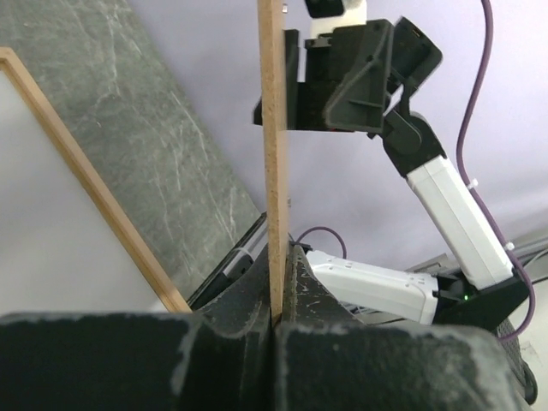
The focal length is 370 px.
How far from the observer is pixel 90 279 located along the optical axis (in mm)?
442

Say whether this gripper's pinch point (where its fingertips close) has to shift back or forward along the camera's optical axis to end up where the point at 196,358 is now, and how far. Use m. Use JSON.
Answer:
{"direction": "back", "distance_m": 0.111}

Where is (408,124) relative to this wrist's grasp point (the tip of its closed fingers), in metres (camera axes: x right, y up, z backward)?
(0.144, 0.108, -0.252)

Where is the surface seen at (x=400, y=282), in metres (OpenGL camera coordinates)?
(0.173, -0.105, -0.491)

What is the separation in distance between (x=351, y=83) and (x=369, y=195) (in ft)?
1.63

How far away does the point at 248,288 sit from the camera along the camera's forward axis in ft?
0.32

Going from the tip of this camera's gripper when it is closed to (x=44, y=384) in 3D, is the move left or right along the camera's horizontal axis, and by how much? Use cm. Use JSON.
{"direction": "left", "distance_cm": 2.4}

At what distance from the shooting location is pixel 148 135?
632 millimetres

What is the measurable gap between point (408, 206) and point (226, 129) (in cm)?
42.7

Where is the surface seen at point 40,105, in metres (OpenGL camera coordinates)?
(-0.279, 0.120, -0.463)

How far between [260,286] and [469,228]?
407mm

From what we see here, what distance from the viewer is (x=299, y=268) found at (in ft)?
0.37

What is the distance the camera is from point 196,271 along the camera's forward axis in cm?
58.8

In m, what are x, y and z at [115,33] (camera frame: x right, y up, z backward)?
(-0.279, 0.303, -0.673)

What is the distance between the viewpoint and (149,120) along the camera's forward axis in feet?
2.14

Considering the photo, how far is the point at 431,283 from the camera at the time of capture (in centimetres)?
49.2

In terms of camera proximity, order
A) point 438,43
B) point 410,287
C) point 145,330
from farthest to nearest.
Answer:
point 438,43 → point 410,287 → point 145,330

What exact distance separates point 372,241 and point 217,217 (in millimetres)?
351

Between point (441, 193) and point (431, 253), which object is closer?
point (441, 193)

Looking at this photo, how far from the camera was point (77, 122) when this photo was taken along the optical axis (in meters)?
0.52

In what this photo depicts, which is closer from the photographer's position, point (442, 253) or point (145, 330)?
point (145, 330)

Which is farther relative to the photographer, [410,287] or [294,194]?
[294,194]

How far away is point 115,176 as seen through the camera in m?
0.54

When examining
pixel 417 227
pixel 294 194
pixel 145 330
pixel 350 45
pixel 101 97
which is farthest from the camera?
pixel 294 194

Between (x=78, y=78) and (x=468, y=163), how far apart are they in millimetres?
684

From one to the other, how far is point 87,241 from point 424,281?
1.433ft

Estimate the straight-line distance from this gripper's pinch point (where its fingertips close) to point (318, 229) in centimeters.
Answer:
70.9
